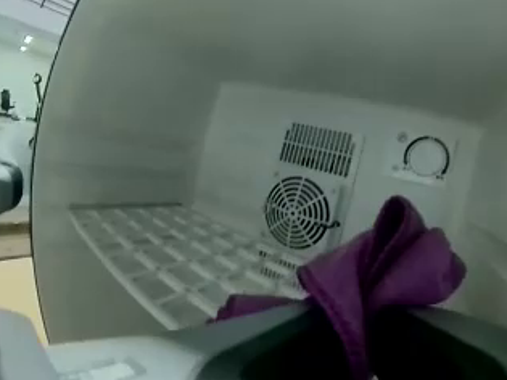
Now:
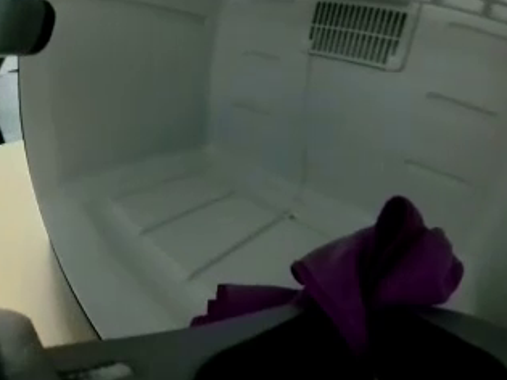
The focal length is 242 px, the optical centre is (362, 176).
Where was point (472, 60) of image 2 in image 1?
hidden
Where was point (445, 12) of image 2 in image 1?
hidden
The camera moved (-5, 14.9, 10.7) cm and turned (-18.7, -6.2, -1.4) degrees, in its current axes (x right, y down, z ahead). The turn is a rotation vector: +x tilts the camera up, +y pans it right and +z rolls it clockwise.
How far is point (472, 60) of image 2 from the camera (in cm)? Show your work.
Same point in image 1: hidden, so can't triangulate
Depth by eye ≈ 16.7 cm
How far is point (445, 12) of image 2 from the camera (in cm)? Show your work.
Same point in image 1: hidden, so can't triangulate
Depth by eye ≈ 16.6 cm
